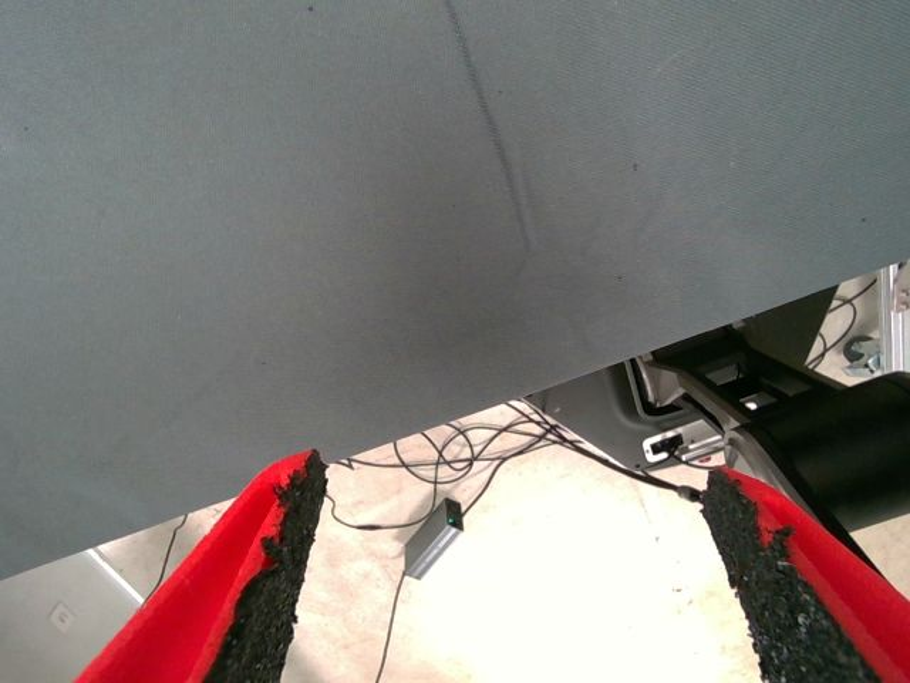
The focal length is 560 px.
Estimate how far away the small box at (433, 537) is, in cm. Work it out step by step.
Physical size ≈ 21.0 cm
Opposite edges: (404, 572), (460, 506)
Size in pixels = √((460 - 404)² + (572 - 506)²) = 87 px
Depth = focal length · physical size / size in pixels = 560 · 21.0 / 87 = 135.2 cm
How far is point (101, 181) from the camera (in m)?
0.20
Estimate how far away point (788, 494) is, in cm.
46.3
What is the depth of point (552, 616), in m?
1.46
